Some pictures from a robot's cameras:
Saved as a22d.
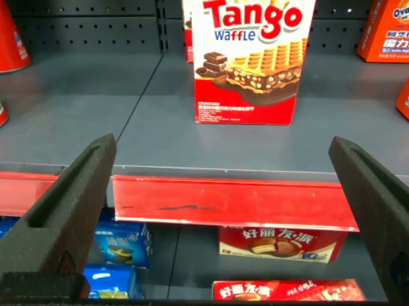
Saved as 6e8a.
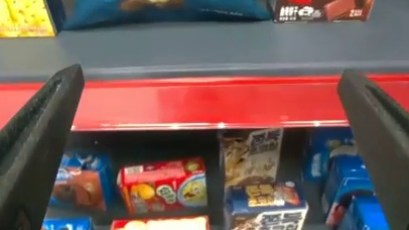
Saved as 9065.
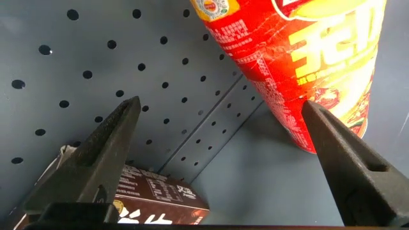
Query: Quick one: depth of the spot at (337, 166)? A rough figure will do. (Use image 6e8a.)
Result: 574mm, roughly.
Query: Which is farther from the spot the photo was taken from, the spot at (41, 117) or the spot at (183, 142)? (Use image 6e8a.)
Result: The spot at (183, 142) sits farther back.
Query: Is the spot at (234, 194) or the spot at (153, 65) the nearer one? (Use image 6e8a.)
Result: The closer one is the spot at (153, 65).
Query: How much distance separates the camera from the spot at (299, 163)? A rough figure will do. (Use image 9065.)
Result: Depth: 198mm.
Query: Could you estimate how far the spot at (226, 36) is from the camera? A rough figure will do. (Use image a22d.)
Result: Somewhere near 235mm.
